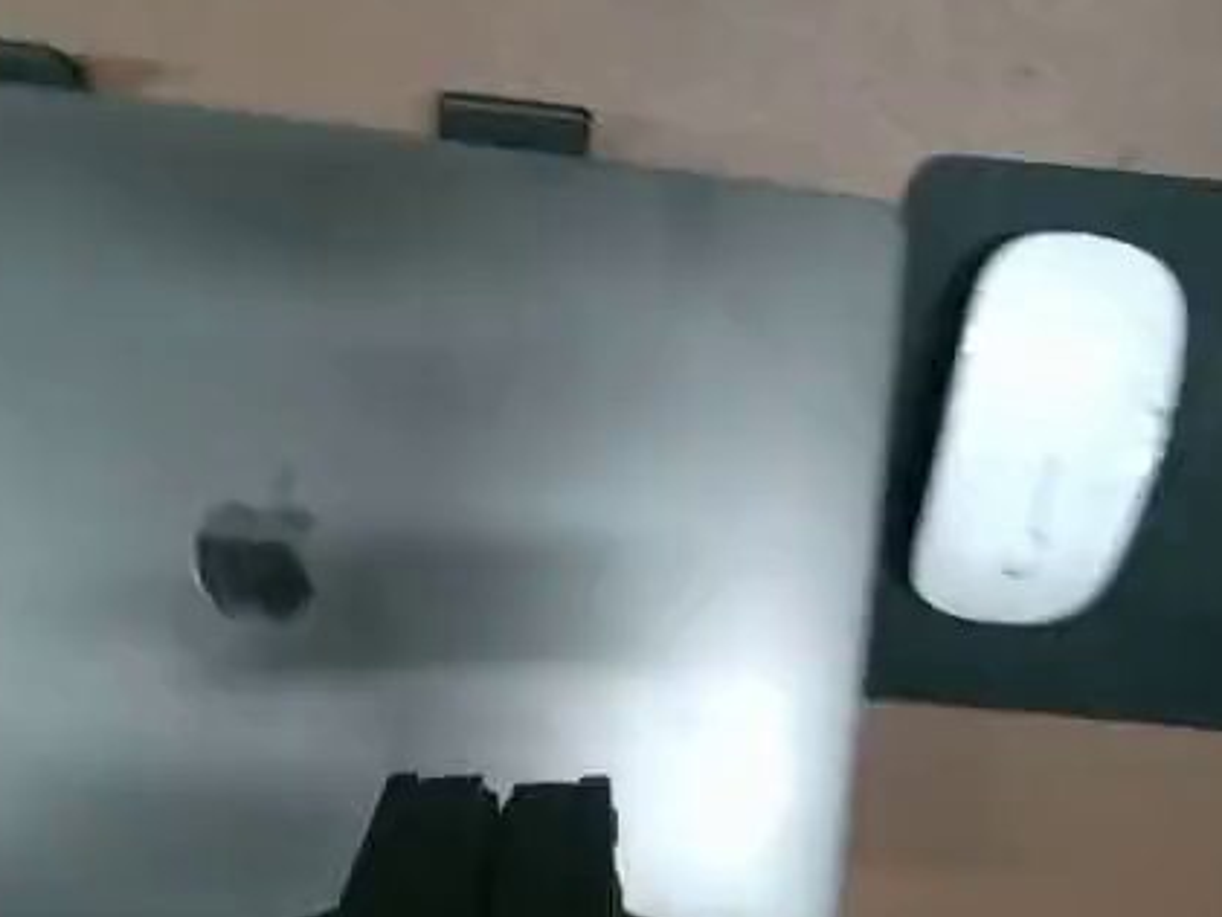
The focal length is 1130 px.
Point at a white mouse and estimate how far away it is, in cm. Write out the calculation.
Position in the image: (1072, 343)
Edges: (1011, 623), (1099, 235)
Span in the image = sqrt((1099 - 1011)**2 + (623 - 235)**2) = 398 px
True span ~ 11.0 cm
Distance = focal length * true span / span in the image = 1130 * 11.0 / 398 = 31.2 cm
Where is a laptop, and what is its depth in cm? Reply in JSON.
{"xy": [1, 343], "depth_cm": 27.4}
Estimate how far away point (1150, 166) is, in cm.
30.2
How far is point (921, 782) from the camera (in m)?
0.359
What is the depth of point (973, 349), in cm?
29.4
